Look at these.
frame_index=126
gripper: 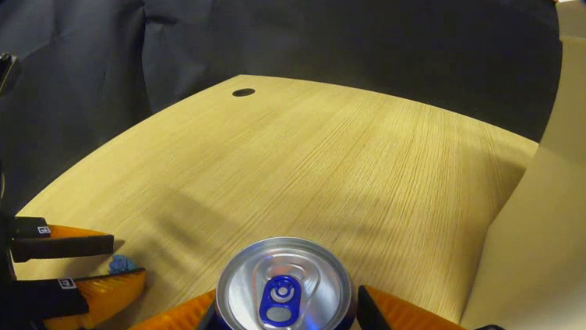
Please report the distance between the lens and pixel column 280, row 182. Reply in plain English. 32.5 centimeters.
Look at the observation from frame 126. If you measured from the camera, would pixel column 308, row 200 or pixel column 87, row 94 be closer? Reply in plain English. Going with pixel column 308, row 200.
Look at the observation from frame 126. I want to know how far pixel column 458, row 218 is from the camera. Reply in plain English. 25.4 centimeters, roughly.
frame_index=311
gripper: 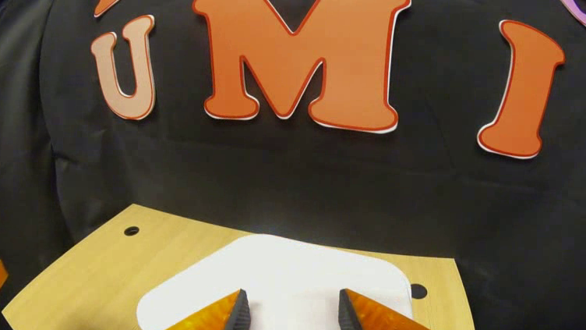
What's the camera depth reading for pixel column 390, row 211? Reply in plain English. 44.7 centimeters.
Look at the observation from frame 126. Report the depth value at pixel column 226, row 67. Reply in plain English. 71.3 centimeters.
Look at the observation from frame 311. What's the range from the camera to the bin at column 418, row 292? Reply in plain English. Roughly 42.0 centimeters from the viewpoint.
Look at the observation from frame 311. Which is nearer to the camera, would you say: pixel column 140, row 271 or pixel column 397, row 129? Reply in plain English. Pixel column 397, row 129, I think.
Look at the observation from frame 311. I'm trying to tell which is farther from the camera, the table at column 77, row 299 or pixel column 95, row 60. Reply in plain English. Pixel column 95, row 60 sits farther back.
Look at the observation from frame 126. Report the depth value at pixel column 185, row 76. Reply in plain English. About 72.4 centimeters from the camera.
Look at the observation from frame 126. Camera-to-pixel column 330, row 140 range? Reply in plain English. Pixel column 330, row 140 sits about 39.8 centimeters away.
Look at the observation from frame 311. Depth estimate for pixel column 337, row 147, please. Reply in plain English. About 42.1 centimeters from the camera.
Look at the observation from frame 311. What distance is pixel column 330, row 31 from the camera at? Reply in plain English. Roughly 32.9 centimeters.
